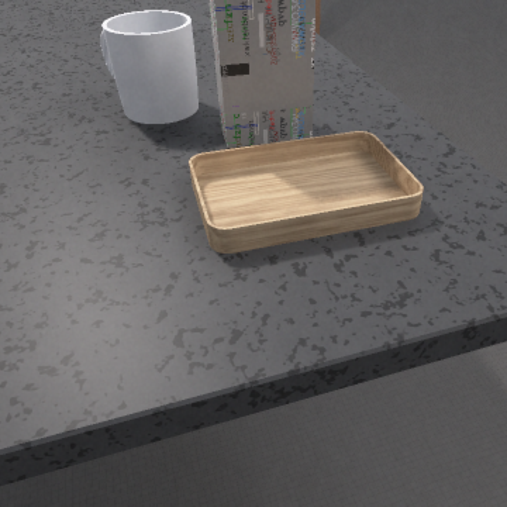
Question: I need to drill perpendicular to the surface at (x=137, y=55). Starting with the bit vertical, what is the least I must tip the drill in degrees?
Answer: 89 degrees

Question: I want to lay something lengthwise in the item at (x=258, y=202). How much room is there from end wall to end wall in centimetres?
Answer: 17 cm

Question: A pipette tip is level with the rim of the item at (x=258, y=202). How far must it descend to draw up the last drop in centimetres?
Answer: 2 cm

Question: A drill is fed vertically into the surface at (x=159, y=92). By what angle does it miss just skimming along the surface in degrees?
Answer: 3 degrees

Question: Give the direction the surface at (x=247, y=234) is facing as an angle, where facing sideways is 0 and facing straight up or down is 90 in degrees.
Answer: 1 degree

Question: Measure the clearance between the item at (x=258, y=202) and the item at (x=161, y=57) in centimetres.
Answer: 12 cm

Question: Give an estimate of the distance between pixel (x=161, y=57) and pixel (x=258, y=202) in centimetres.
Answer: 20 cm

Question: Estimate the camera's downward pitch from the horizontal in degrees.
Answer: 39 degrees

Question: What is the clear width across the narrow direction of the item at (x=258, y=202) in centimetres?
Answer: 11 cm

